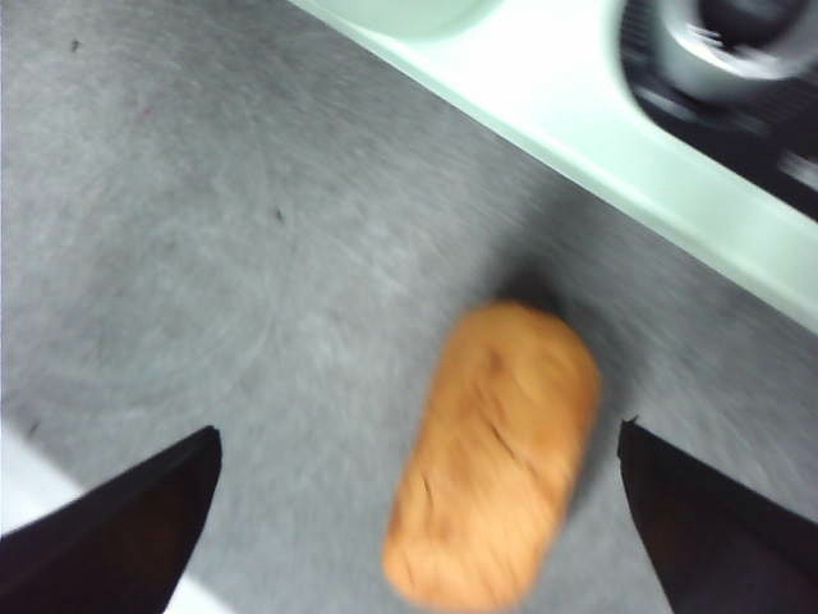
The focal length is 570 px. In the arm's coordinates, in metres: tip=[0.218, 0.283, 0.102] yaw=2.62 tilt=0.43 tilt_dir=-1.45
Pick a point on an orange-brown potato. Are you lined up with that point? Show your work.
Orange-brown potato: pixel (492, 466)
Going straight down, the gripper lands at: (458, 407)
Error right in the image: about 0.011 m
Error up in the image: about -0.015 m
Image right, in the arm's axes = (cos(yaw), sin(yaw)) = (cos(2.62), sin(2.62)) = (-0.867, 0.498)
Image up, in the arm's axes = (-sin(yaw), cos(yaw)) = (-0.498, -0.867)
Move = error right * image right + error up * image up = 0.011 * (-0.867, 0.498) + (-0.015) * (-0.498, -0.867) = (-0.002, 0.018) m
New position = tip + move = (0.218, 0.283) + (-0.002, 0.018) = (0.216, 0.301) m
Length of the move = sqrt((-0.002)^2 + 0.018^2) = 0.018 m
Lined up (within 0.02 m)? 0.018 < 0.02, so yes
